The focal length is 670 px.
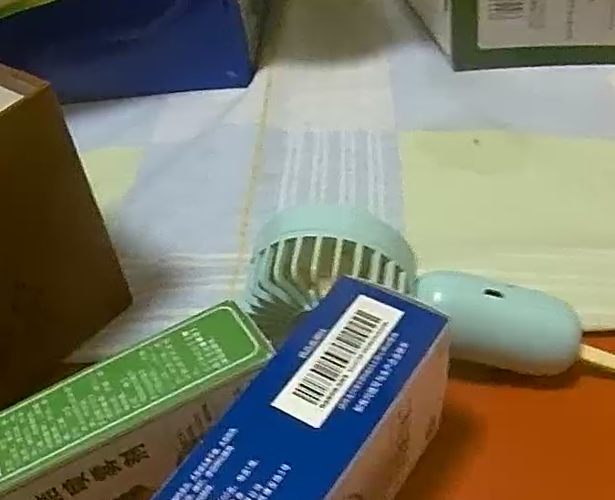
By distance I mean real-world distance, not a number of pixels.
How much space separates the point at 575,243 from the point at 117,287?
21.1cm

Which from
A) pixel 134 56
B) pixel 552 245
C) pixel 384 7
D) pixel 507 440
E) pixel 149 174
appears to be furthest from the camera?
pixel 384 7

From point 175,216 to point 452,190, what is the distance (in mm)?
139

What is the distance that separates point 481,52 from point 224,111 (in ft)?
0.545

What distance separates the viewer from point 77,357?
284 mm

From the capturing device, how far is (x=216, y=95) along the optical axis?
1.385 feet

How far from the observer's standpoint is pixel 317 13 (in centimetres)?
49.6

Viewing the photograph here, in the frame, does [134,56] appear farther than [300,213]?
Yes

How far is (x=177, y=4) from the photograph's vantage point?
385 mm

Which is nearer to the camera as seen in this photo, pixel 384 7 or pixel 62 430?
pixel 62 430

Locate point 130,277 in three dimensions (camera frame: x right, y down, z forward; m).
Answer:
(-0.082, 0.012, 0.314)

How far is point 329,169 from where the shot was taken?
35.9 cm

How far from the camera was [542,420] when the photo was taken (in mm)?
245

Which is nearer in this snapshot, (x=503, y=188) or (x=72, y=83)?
(x=503, y=188)

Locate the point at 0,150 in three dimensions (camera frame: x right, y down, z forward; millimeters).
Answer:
(-103, -38, 218)

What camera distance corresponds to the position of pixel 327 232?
236 millimetres

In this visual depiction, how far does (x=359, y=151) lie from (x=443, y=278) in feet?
0.437

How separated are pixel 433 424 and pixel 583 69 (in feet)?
0.984

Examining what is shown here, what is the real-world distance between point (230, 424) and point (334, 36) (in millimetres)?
349

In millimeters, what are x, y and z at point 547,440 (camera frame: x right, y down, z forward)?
(91, 66, 238)

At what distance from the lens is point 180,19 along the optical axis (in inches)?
15.47

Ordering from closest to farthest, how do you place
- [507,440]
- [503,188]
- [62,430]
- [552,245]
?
[62,430]
[507,440]
[552,245]
[503,188]

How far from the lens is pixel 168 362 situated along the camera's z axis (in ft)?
0.687
